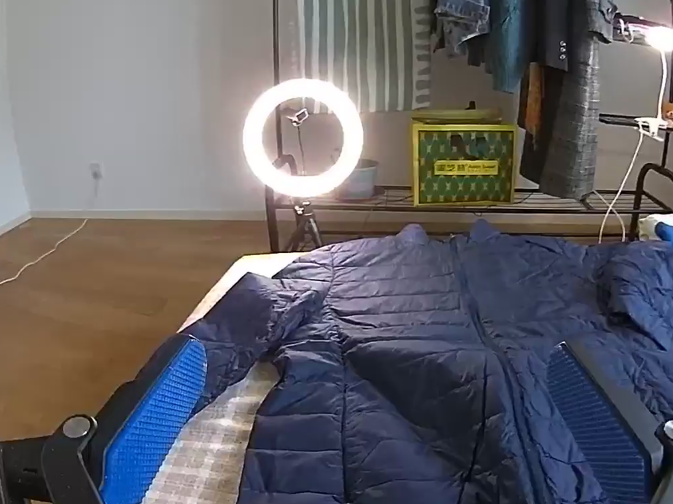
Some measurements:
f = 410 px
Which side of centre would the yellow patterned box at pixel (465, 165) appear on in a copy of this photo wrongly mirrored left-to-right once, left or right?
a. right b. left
b. left
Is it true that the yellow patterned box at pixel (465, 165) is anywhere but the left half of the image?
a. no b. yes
b. yes
